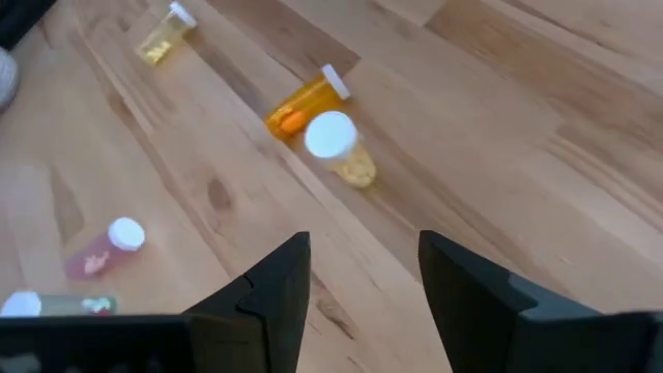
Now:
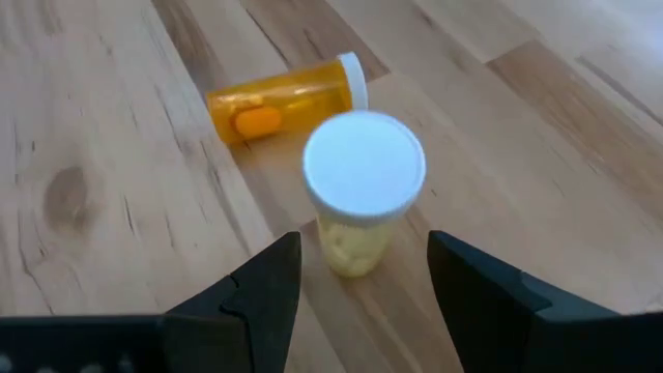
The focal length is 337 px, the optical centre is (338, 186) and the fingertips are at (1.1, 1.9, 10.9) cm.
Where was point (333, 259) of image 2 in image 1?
[350, 183]
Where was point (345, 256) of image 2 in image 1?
[355, 177]
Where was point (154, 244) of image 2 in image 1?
[266, 205]
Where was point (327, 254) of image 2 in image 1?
[347, 181]
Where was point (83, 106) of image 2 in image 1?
[204, 146]
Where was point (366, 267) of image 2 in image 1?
[369, 180]
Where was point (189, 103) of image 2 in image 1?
[254, 123]
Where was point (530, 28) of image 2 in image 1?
out of view
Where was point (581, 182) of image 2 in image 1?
[494, 89]
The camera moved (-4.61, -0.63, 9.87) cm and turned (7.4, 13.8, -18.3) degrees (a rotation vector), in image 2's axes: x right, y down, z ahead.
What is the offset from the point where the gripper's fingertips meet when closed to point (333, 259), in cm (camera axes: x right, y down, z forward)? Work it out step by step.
Same point in image 1: (350, 183)
Lens distortion: small
Corrected for the turn = (350, 183) rotated by (-7.4, -13.8, 18.3) degrees = (262, 217)
Disparity in x = 262 − 333 = -71 px
Pixels from centre = 262 − 338 = -76 px
Depth = (focal length × move right − pixels from centre × move ahead) / disparity = (337 × (-4.61) − (-76) × 9.87) / (-71) = (-1553.57 − (-750.12)) / (-71) = -803.45 / (-71) = 11.3 cm
Right of the camera = (x − centre x) × depth / focal length = (333 − 338) × 11.3 / 337 = -0.2 cm
Down from the camera = (y − centre y) × depth / focal length = (259 − 186) × 11.3 / 337 = 2.4 cm
From the fingertips = (right, down, depth) − fingertips = (-0.2, 2.4, 11.3) − (1.1, 1.9, 10.9) = (-1.3, 0.5, 0.4) cm
Is that point where the fingertips would close? yes
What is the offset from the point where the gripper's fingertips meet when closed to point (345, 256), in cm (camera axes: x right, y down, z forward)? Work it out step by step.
Same point in image 1: (355, 177)
Lens distortion: small
Corrected for the turn = (355, 177) rotated by (-7.4, -13.8, 18.3) degrees = (269, 213)
Disparity in x = 269 − 345 = -76 px
Pixels from centre = 269 − 338 = -69 px
Depth = (focal length × move right − pixels from centre × move ahead) / disparity = (337 × (-4.61) − (-69) × 9.87) / (-76) = (-1553.57 − (-681.03)) / (-76) = -872.54 / (-76) = 11.5 cm
Right of the camera = (x − centre x) × depth / focal length = (345 − 338) × 11.5 / 337 = 0.2 cm
Down from the camera = (y − centre y) × depth / focal length = (256 − 186) × 11.5 / 337 = 2.4 cm
From the fingertips = (right, down, depth) − fingertips = (0.2, 2.4, 11.5) − (1.1, 1.9, 10.9) = (-0.9, 0.5, 0.6) cm
Is that point where the fingertips would close? yes
